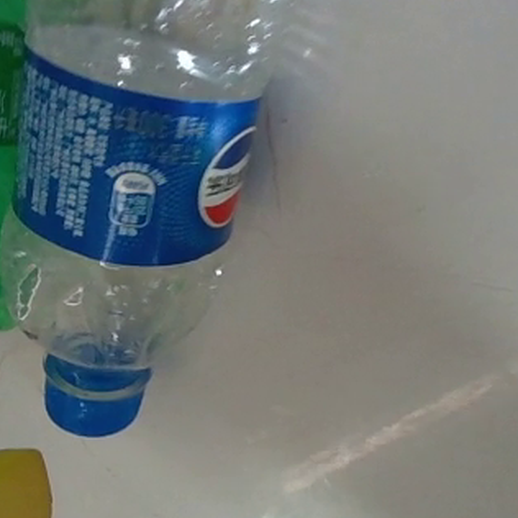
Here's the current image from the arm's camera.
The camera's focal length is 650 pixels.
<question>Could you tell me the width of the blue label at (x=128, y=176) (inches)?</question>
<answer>2.0 inches.</answer>
